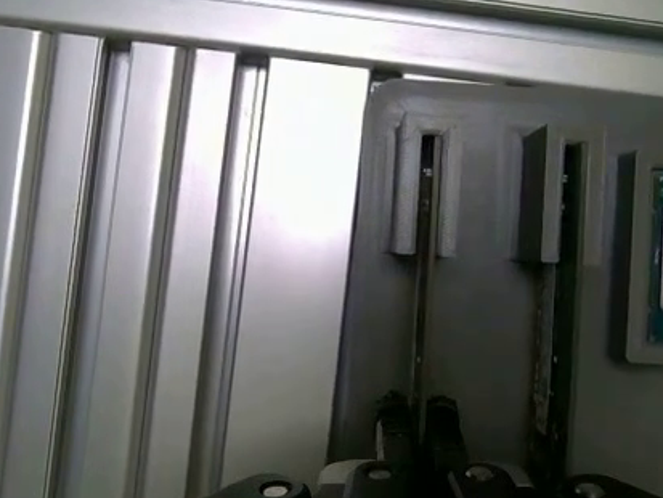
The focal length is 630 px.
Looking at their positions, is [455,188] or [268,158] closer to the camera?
[455,188]

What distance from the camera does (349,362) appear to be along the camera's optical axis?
0.18 meters

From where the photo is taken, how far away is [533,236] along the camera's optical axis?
0.17m

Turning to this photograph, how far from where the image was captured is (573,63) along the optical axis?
182 millimetres

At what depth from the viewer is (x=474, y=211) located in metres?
0.18

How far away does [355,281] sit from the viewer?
18.3 centimetres

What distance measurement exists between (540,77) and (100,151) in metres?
0.13

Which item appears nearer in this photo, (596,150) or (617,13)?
(596,150)

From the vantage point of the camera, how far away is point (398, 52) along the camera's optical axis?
183mm

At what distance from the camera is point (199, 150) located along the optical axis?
0.19 m

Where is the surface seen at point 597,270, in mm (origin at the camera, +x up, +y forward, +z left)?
(-6, 176, -76)

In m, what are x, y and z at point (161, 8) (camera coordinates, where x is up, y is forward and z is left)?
(0.070, 0.185, 0.050)

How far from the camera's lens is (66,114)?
18.7 cm

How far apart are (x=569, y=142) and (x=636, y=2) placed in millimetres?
57

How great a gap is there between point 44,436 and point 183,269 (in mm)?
63

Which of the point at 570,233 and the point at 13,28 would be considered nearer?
the point at 570,233

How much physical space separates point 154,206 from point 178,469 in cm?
7.7

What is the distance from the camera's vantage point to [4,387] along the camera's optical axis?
0.19 metres

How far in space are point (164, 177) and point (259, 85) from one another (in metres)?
0.04

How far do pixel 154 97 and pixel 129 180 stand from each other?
0.084 feet

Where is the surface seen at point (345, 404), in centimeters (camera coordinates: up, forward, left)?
(-4.4, 18.2, -0.4)
